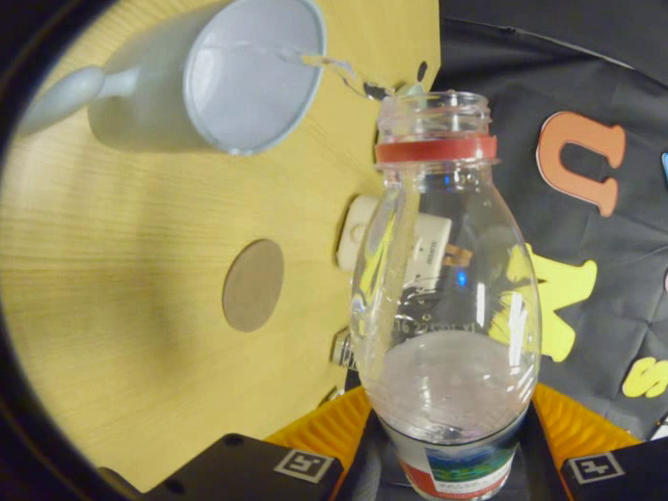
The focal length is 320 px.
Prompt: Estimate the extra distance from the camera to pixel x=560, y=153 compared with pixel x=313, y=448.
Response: That's about 61.5 cm.

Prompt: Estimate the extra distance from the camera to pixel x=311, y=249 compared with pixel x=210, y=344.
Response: That's about 16.9 cm.

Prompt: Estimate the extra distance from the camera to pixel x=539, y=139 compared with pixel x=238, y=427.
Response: That's about 37.8 cm.

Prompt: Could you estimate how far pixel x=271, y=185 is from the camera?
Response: It's about 33.8 cm away.

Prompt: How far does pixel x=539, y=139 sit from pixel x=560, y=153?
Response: I get 8.2 cm.

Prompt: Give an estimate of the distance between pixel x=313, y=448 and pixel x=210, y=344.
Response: About 24.2 cm, straight-line.

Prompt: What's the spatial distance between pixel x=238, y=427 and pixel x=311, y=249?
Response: 30.2 cm

